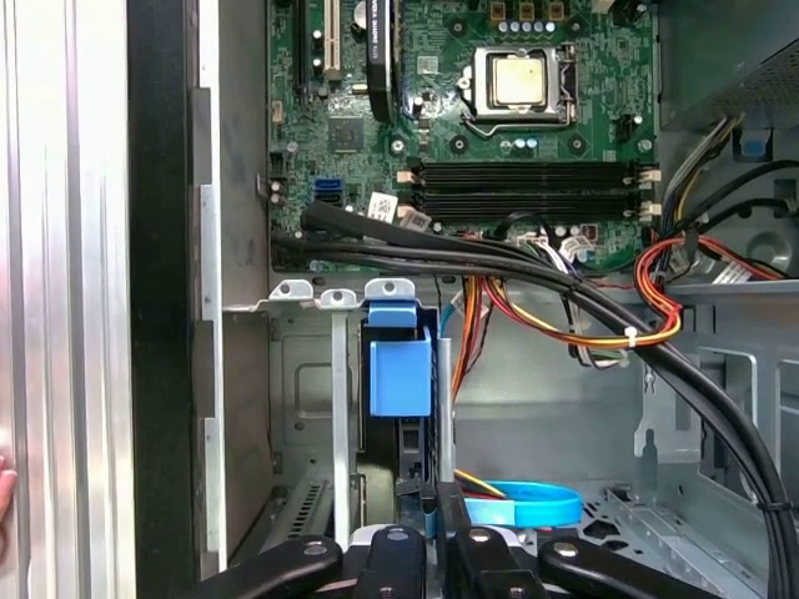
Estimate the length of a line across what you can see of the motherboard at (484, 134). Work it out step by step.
Real span ≈ 24.6 cm
Opposite edges: (269, 134), (654, 134)
Span in the image = 654 − 269 = 385 px
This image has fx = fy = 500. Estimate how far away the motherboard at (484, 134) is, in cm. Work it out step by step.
Distance from the camera = focal length × real span ÷ span in the image = 500 × 24.6 ÷ 385 = 31.9 cm
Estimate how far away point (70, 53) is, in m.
0.327
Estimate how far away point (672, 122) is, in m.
0.312
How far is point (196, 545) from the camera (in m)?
0.157
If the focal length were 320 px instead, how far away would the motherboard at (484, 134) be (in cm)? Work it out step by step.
Distance from the camera = focal length × real span ÷ span in the image = 320 × 24.6 ÷ 385 = 20.4 cm
